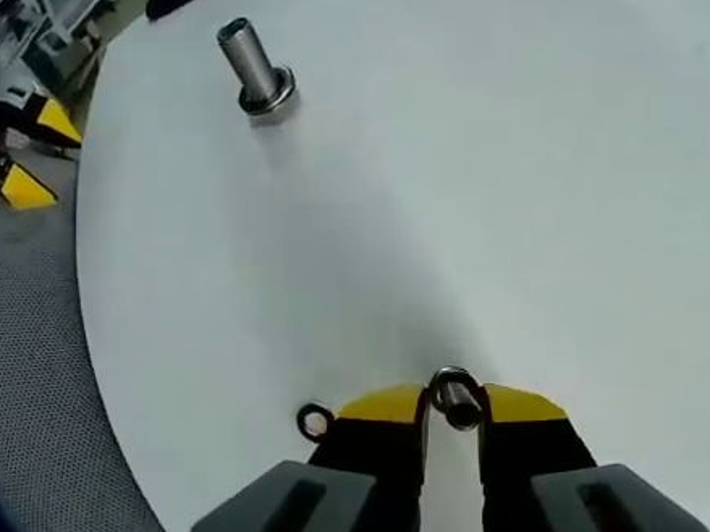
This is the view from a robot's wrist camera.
> How far away does the stud @ <254, 65> sit from the point where this was shot?
a. 15.4 centimeters b. 9.1 centimeters c. 26.0 centimeters
a
> Pixel <629, 280> is it farther from camera than the white table @ <547, 143>?
a. Yes b. No
b
> Depth to the washer @ <314, 421>, please.
a. 39.0 centimeters b. 24.1 centimeters c. 14.9 centimeters d. 63.1 centimeters
c
> What is the Euclidean distance between the white table @ <547, 143> and the stud @ <254, 65>?
a. 7.2 centimeters b. 10.9 centimeters c. 16.5 centimeters
c
> Give me the range from the camera to pixel <484, 274>.
a. 6.8 centimeters b. 14.7 centimeters
b
